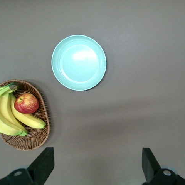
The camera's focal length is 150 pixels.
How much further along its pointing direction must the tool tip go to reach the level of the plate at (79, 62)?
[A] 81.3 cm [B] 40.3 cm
B
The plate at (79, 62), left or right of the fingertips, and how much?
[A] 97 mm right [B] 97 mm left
B
